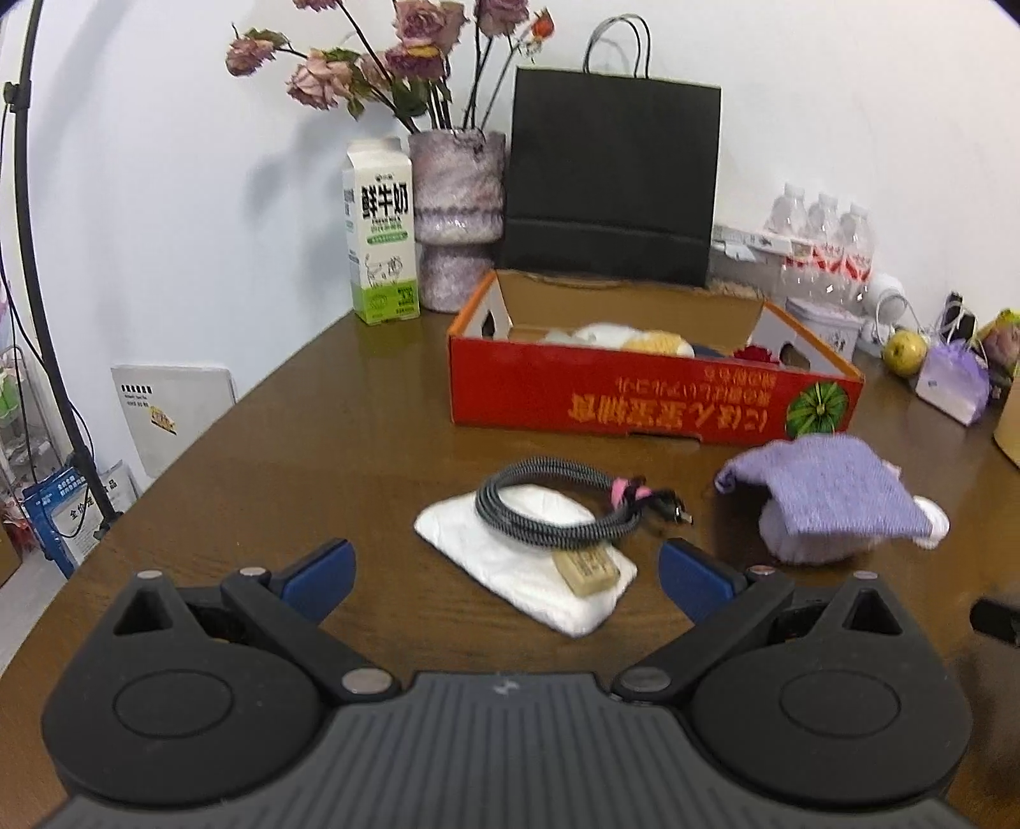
grip width for the small tan block at pixel (586,571): 0.026m
foreground pick, the red cardboard box at pixel (649,396) vs the apple at pixel (903,351): the red cardboard box
farther item, the black paper bag at pixel (611,178) vs the white tissue pack at pixel (510,562): the black paper bag
further back: the purple cloth at pixel (829,491) or the milk carton at pixel (380,235): the milk carton
